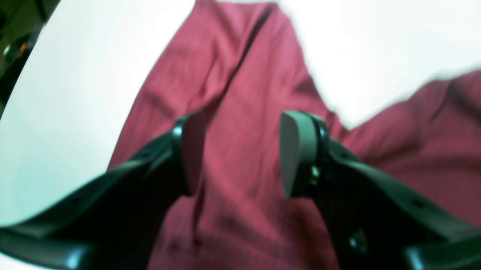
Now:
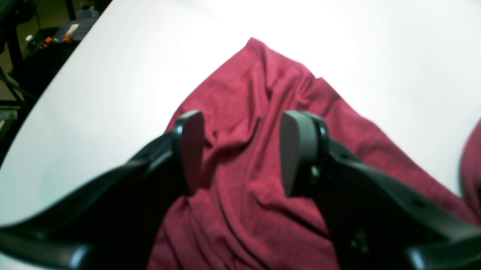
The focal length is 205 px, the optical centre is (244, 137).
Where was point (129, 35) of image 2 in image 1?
[84, 24]
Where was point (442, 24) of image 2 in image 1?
out of view
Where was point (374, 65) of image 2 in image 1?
[349, 13]
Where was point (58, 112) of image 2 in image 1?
[19, 117]
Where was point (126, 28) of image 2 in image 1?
[81, 17]
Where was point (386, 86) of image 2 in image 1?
[364, 34]
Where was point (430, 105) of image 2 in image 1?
[415, 47]
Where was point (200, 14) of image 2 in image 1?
out of view
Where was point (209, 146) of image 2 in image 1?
hidden
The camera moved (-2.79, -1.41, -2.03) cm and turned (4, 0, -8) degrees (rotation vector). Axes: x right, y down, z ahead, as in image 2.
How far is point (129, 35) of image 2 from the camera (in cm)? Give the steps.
In image 1: (84, 24)
Lens distortion: small
Without the rotation = (84, 24) rotated by (-4, 0, 8) degrees = (106, 22)
Shift in x = 106 - 129 = -23 px
Pixels from centre = 106 - 244 = -138 px
Depth = (focal length · move right - pixels from centre · move ahead) / shift = (205 · (-2.79) - (-138) · (-2.03)) / (-23) = (-571.95 - 280.14) / (-23) = -852.09 / (-23) = 37.0 cm
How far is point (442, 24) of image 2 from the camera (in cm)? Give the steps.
In image 1: out of view, so can't triangulate
Depth ≈ 27.0 cm
